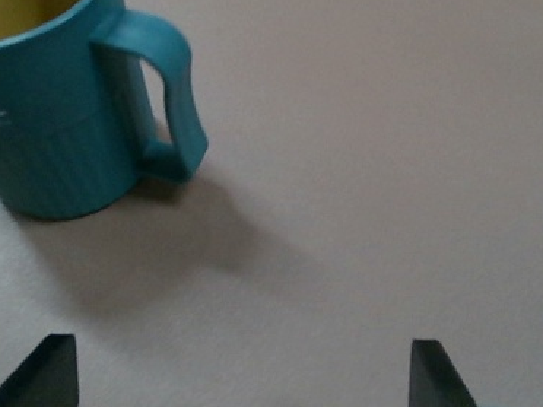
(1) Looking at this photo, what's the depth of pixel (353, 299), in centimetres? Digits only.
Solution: 21.6
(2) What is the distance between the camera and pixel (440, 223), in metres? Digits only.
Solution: 0.233
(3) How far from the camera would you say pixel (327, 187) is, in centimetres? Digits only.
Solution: 24.4
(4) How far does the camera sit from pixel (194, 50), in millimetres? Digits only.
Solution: 295
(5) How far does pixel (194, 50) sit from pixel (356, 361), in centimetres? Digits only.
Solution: 17.9
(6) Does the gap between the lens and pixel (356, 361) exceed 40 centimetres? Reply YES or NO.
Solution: NO.
